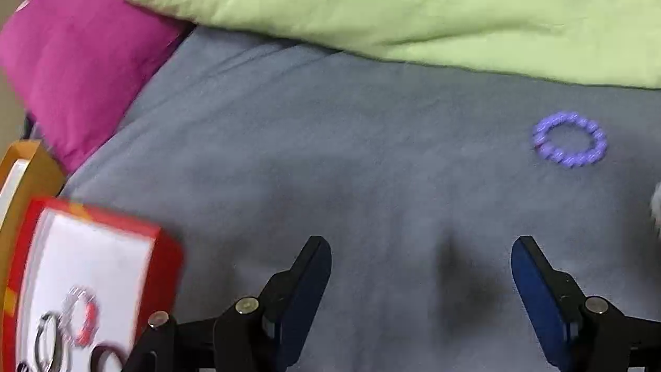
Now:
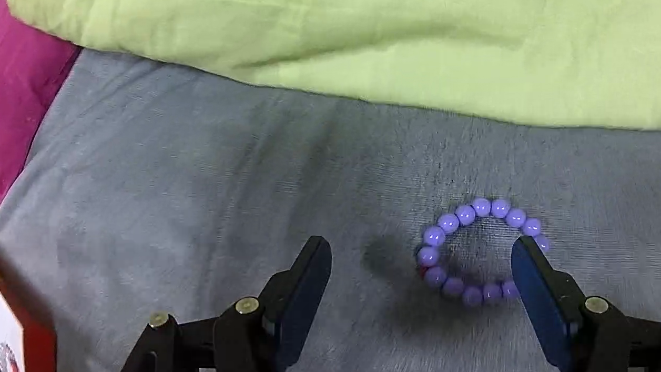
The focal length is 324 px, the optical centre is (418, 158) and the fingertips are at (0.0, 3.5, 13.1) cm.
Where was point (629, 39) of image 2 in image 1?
[631, 28]
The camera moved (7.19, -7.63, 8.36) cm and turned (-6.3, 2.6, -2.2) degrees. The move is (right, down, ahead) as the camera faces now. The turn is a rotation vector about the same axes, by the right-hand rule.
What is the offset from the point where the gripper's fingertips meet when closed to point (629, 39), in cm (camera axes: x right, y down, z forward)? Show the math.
In image 1: (631, 28)
Lens distortion: too large to triangulate
Depth by eye ≈ 18.6 cm
Right of the camera ≈ 15.3 cm
Down from the camera ≈ -8.6 cm
Offset = (right, down, depth) - fingertips = (15.3, -8.6, 18.6) - (0.0, 3.5, 13.1) = (15.3, -12.1, 5.5) cm
If I closed now, would that point be between the fingertips? no
